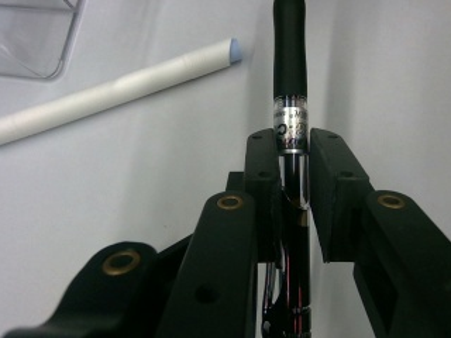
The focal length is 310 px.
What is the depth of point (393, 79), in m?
0.148
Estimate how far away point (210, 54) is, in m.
0.148
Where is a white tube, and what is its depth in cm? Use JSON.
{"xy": [76, 106], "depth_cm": 15.2}
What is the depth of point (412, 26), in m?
0.152
